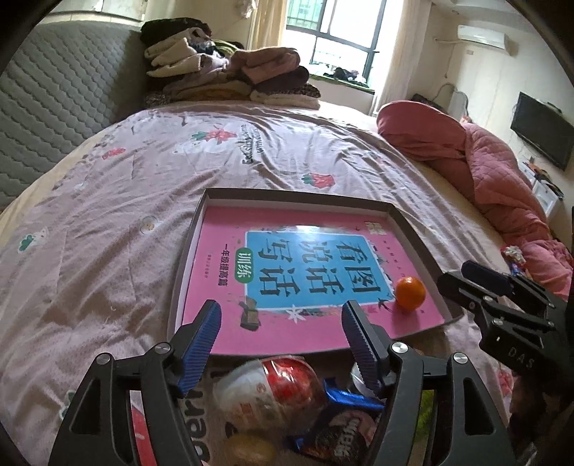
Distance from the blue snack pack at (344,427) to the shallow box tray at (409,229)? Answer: About 29.0 centimeters
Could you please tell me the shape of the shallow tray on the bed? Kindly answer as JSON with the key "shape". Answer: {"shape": "rectangular"}
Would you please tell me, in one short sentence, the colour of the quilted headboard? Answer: The quilted headboard is grey.
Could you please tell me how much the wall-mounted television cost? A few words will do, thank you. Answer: Sorry, the photo can't show that.
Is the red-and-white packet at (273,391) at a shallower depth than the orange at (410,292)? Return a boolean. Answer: True
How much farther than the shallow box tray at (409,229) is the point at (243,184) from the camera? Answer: About 5.6 centimeters
